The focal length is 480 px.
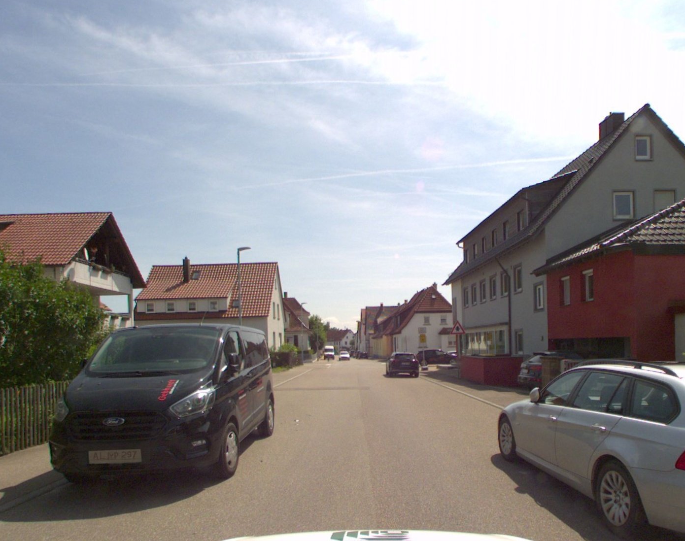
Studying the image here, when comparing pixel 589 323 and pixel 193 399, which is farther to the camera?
pixel 589 323

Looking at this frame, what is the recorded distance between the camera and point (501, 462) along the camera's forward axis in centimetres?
620

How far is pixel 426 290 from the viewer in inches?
2506

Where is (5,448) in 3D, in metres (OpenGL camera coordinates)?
(-5.15, -2.70, -7.23)

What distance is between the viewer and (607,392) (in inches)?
168

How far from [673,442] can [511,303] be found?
74.6 feet

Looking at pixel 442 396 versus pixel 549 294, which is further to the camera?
pixel 549 294

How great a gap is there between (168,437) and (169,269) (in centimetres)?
4249

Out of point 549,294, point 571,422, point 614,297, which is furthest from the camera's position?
point 549,294

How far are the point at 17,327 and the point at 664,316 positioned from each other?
1749 centimetres

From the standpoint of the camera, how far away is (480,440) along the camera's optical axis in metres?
7.81

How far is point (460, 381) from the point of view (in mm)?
22388

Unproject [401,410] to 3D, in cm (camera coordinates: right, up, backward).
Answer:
(155, -357, -1189)

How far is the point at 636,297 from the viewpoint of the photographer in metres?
14.5

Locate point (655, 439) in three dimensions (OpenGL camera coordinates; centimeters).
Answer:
(236, -124, -333)

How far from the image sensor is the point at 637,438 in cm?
349

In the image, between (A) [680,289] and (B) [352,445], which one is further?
(A) [680,289]

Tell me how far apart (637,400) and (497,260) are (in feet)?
80.3

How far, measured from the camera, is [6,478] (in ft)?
19.1

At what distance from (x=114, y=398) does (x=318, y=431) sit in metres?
4.79

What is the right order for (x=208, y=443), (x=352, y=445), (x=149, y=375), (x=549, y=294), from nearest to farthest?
(x=208, y=443) < (x=149, y=375) < (x=352, y=445) < (x=549, y=294)

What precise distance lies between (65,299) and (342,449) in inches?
256

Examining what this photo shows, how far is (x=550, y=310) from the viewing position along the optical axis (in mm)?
20404
